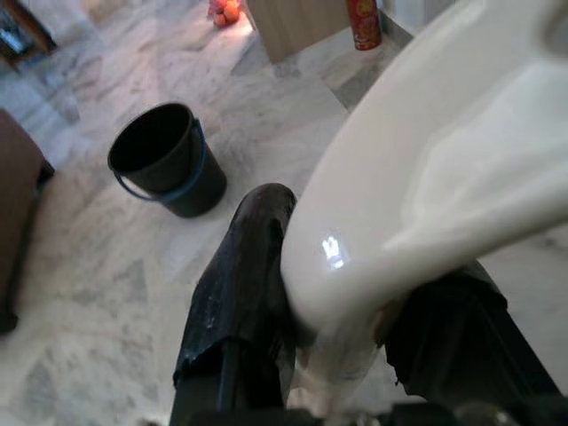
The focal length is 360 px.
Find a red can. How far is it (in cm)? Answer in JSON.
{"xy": [367, 22], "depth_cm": 123.9}
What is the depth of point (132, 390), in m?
0.91
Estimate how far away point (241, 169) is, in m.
1.20
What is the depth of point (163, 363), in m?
0.91
